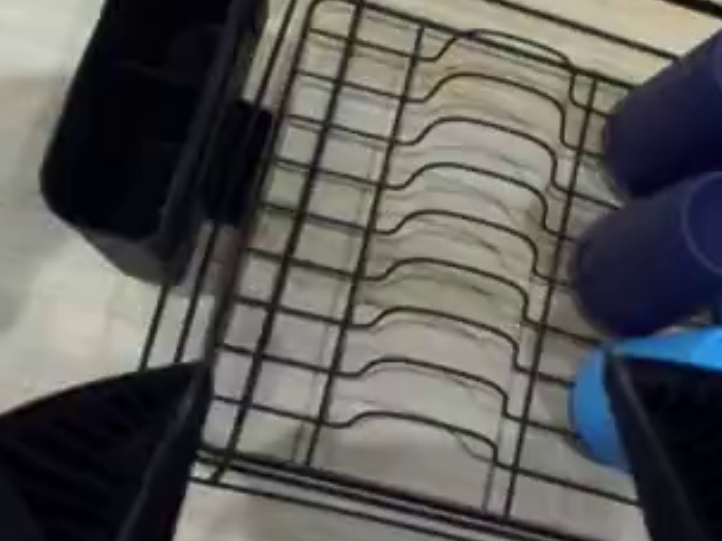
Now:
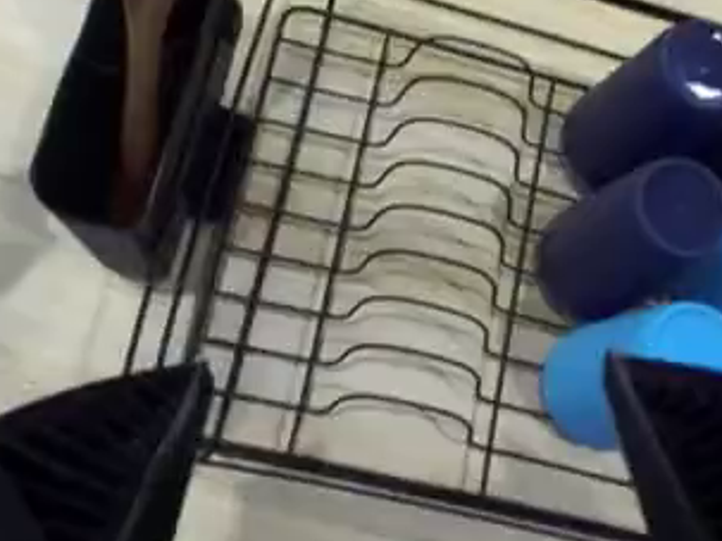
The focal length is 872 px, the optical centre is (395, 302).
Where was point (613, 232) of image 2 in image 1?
[656, 247]
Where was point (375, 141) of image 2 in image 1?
[405, 140]
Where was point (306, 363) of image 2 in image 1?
[326, 374]
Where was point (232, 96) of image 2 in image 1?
[256, 90]
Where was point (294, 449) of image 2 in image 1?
[311, 462]
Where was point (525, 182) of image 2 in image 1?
[562, 187]
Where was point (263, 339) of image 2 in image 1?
[281, 348]
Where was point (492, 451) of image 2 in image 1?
[517, 471]
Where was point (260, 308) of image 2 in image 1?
[280, 315]
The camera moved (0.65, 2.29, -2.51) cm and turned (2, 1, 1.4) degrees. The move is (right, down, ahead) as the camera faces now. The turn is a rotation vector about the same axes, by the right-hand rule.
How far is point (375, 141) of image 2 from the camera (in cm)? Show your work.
In image 1: (405, 140)
Lens distortion: small
Without the rotation = (405, 140) rotated by (-2, -1, -1.4) degrees = (386, 171)
Shift in y = 171 - 141 = 30 px
Pixels from centre = 171 - 302 = -131 px
Depth = (focal length * move down - pixels from centre * move ahead) / shift = (872 * 2.29 - (-131) * (-2.51)) / 30 = (1996.88 - 328.81) / 30 = 1668.07 / 30 = 55.6 cm
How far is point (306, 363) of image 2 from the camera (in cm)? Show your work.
In image 1: (326, 374)
Lens distortion: small
Without the rotation = (326, 374) rotated by (-2, -1, -1.4) degrees = (313, 407)
Shift in y = 407 - 363 = 44 px
Pixels from centre = 407 - 302 = 105 px
Depth = (focal length * move down - pixels from centre * move ahead) / shift = (872 * 2.29 - 105 * (-2.51)) / 44 = (1996.88 - (-263.55)) / 44 = 2260.43 / 44 = 51.4 cm
